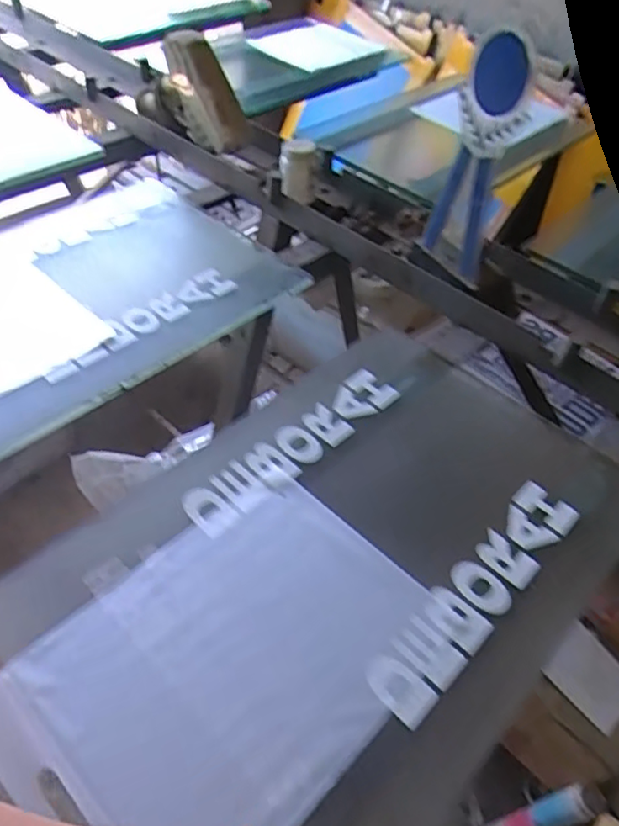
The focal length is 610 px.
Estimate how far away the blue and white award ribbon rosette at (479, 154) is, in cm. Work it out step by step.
Opposite edges: (528, 38), (457, 275)
True size ~ 32.8 cm
Size in the image = sqrt((528 - 457)**2 + (275 - 38)**2) = 247 px
Distance from the camera = focal length * true size / size in the image = 610 * 32.8 / 247 = 81.0 cm
